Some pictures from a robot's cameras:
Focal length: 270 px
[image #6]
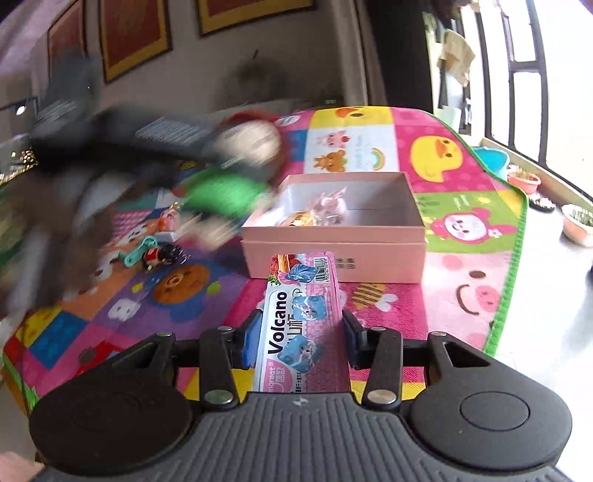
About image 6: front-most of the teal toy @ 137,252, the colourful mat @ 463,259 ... the colourful mat
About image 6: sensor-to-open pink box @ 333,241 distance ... 27.6 centimetres
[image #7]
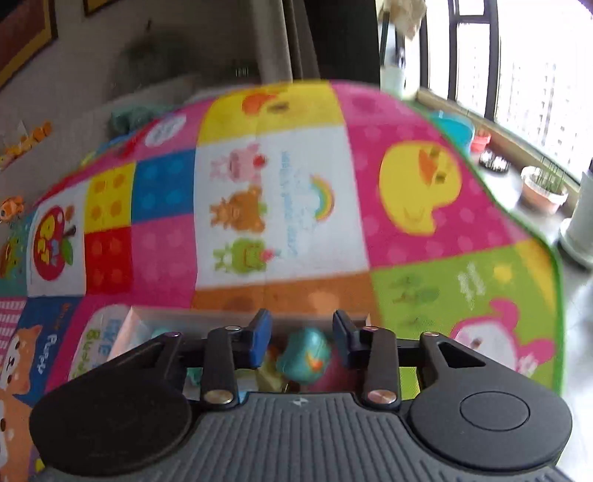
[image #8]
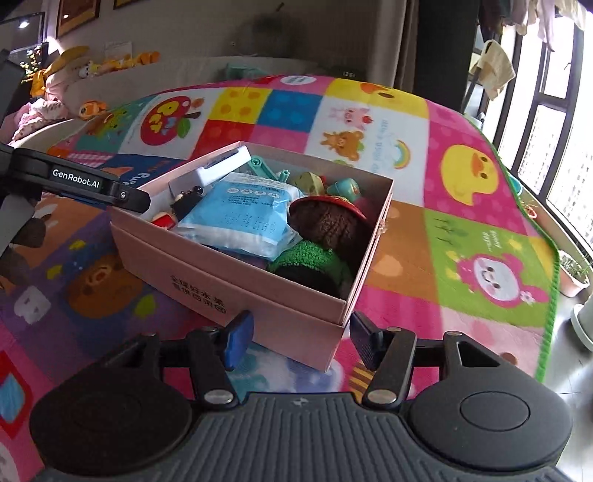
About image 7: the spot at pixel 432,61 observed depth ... 246.9 centimetres
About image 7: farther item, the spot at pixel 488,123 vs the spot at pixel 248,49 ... the spot at pixel 488,123
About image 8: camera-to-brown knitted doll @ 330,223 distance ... 20.6 centimetres
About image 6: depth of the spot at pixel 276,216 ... 40.3 centimetres
